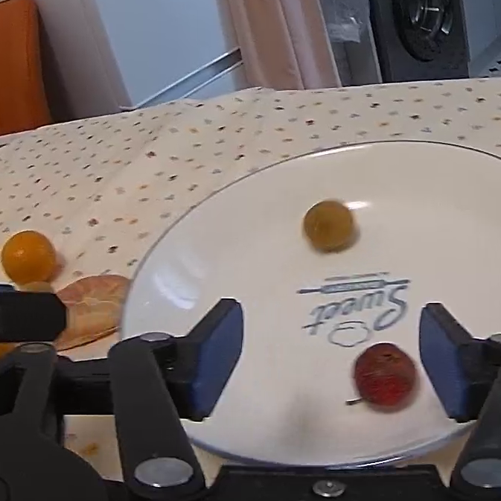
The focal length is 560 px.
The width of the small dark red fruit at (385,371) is 2.4 centimetres.
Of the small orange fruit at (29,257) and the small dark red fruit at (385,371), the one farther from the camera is the small orange fruit.
